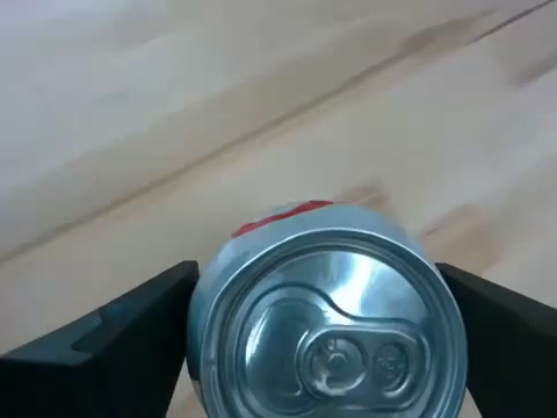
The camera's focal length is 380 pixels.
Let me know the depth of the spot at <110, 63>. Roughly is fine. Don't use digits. twenty-one centimetres
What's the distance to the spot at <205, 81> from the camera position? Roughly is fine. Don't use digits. twenty-two centimetres
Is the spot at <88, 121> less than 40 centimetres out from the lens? yes
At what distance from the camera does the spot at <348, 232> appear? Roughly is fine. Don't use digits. nine centimetres
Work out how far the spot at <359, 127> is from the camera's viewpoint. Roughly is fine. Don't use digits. twenty-three centimetres
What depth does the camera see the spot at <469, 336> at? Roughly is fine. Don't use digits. nine centimetres
